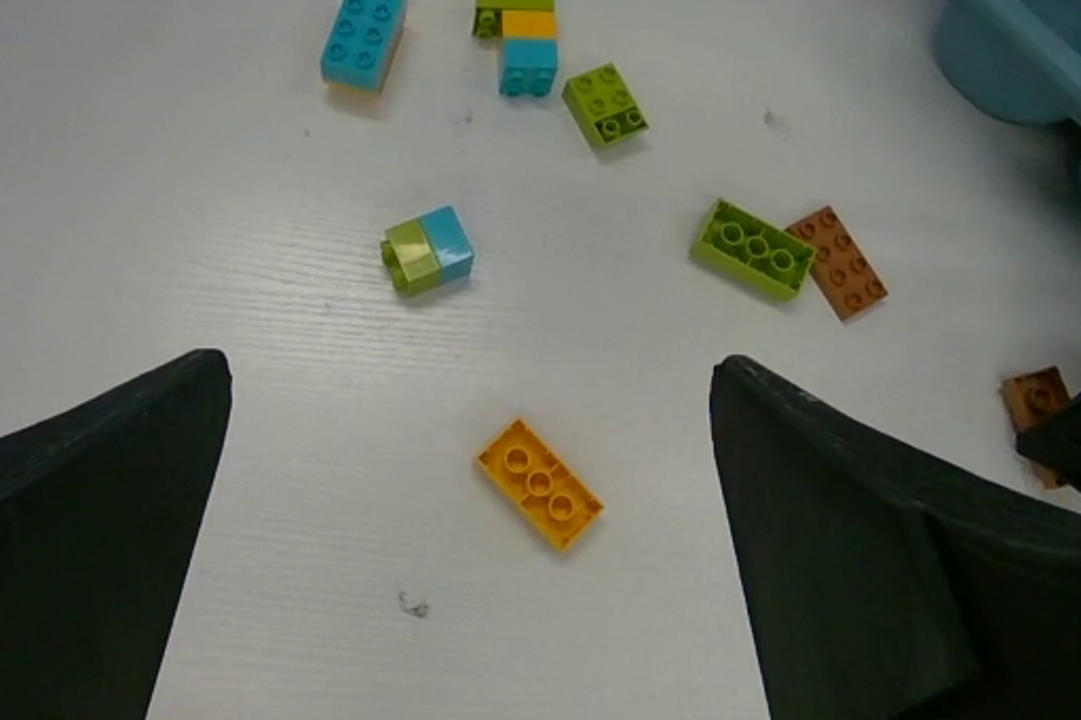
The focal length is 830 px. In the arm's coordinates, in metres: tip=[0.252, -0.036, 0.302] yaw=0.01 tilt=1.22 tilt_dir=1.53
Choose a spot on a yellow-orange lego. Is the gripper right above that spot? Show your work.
Yellow-orange lego: pixel (533, 476)
Where the gripper would land: (415, 498)
Gap right in the picture ~ 0.059 m
Gap up in the picture ~ 0.010 m
Picture right, in the arm's axes = (cos(yaw), sin(yaw)) = (cos(0.01), sin(0.01)) = (1.000, 0.010)
Picture up, in the arm's axes = (-sin(yaw), cos(yaw)) = (-0.010, 1.000)
Move = gap right * picture right + gap up * picture up = 0.059 * (1.000, 0.010) + 0.010 * (-0.010, 1.000) = (0.059, 0.011) m
Goal = tip + move = (0.252, -0.036) + (0.059, 0.011) = (0.311, -0.025) m
Length of the move = sqrt(0.059**2 + 0.011**2) = 0.060 m
Lined up (within 0.02 m)? 0.060 >= 0.02, so no
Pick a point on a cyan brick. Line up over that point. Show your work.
Cyan brick: pixel (368, 22)
Where the gripper would land: (415, 498)
Gap right in the picture ~ -0.036 m
Gap up in the picture ~ 0.253 m
Picture right, in the arm's axes = (cos(yaw), sin(yaw)) = (cos(0.01), sin(0.01)) = (1.000, 0.010)
Picture up, in the arm's axes = (-sin(yaw), cos(yaw)) = (-0.010, 1.000)
Move = gap right * picture right + gap up * picture up = -0.036 * (1.000, 0.010) + 0.253 * (-0.010, 1.000) = (-0.039, 0.253) m
Goal = tip + move = (0.252, -0.036) + (-0.039, 0.253) = (0.213, 0.217) m
Length of the move = sqrt((-0.039)**2 + 0.253**2) = 0.256 m
Lined up already (within 0.02 m)? 0.256 >= 0.02, so no
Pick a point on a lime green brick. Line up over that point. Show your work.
Lime green brick: pixel (740, 243)
Where the gripper would land: (415, 498)
Gap right in the picture ~ 0.176 m
Gap up in the picture ~ 0.139 m
Picture right, in the arm's axes = (cos(yaw), sin(yaw)) = (cos(0.01), sin(0.01)) = (1.000, 0.010)
Picture up, in the arm's axes = (-sin(yaw), cos(yaw)) = (-0.010, 1.000)
Move = gap right * picture right + gap up * picture up = 0.176 * (1.000, 0.010) + 0.139 * (-0.010, 1.000) = (0.175, 0.141) m
Goal = tip + move = (0.252, -0.036) + (0.175, 0.141) = (0.427, 0.105) m
Length of the move = sqrt(0.175**2 + 0.141**2) = 0.225 m
Lined up already (within 0.02 m)? 0.225 >= 0.02, so no
